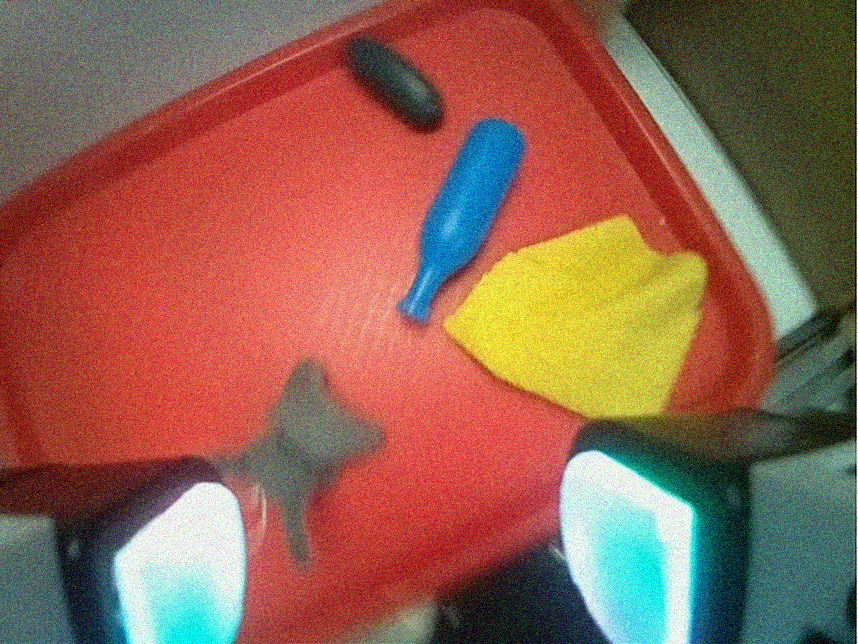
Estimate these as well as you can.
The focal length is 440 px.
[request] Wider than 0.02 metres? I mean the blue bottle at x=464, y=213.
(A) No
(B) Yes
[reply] (B)
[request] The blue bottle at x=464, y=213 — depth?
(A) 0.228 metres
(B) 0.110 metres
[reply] (A)
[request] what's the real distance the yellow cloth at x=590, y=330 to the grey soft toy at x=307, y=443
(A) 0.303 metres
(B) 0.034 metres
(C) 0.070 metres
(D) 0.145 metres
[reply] (D)
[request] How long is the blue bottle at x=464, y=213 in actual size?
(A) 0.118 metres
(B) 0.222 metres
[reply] (A)
